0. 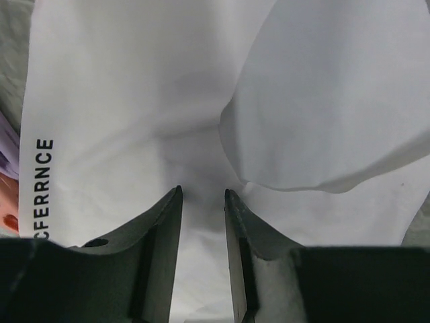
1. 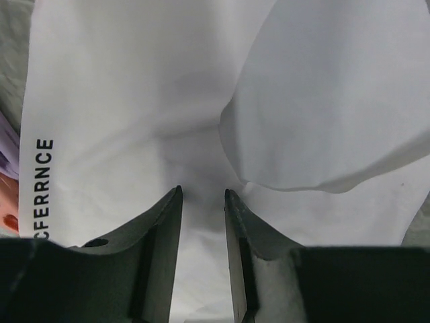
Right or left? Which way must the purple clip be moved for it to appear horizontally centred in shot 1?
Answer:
Right.
